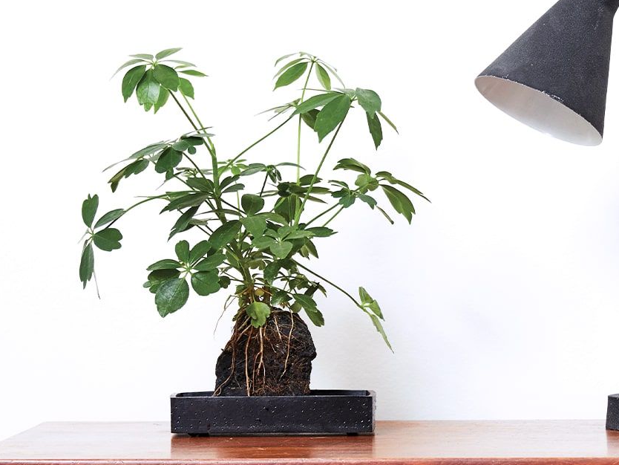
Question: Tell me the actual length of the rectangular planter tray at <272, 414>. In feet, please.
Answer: 0.6 ft or so.

